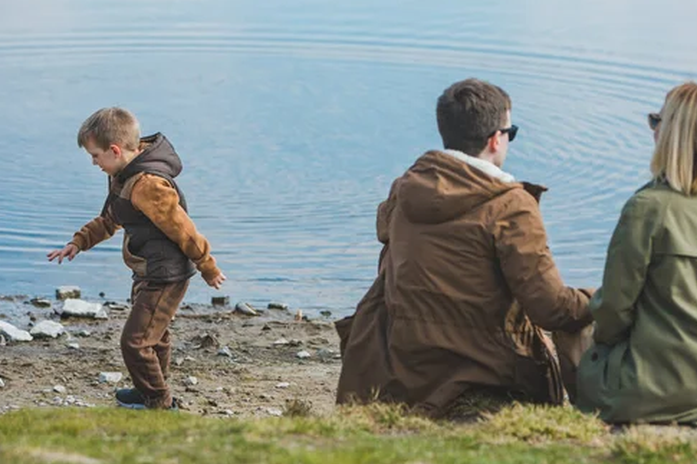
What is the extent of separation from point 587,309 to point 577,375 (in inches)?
13.9

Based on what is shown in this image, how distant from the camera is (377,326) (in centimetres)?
730

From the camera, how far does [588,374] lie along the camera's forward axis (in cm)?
681

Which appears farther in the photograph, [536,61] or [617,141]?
[536,61]

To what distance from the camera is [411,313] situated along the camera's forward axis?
7.03 m

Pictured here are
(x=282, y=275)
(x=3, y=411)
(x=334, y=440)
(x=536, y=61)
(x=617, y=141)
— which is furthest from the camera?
(x=536, y=61)

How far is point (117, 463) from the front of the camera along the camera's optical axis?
5.46 metres

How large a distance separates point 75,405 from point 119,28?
1572cm

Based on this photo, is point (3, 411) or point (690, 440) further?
point (3, 411)

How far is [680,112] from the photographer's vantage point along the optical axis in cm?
644

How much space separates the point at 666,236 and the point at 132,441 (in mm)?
2675

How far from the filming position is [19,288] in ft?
39.4

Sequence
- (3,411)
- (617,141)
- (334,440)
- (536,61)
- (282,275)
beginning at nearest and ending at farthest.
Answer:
(334,440), (3,411), (282,275), (617,141), (536,61)

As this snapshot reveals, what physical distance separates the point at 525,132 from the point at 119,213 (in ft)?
31.6

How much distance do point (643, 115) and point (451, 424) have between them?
482 inches

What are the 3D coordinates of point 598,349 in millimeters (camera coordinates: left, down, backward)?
(-1261, 594, -6828)

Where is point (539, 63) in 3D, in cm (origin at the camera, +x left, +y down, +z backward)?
(-294, -259, -2080)

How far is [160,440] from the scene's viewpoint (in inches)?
242

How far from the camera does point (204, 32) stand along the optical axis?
23.0m

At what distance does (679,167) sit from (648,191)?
0.60 ft

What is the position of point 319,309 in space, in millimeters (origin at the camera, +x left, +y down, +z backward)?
(249, 673, -11723)

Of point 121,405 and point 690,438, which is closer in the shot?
point 690,438

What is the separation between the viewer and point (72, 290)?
11716 mm
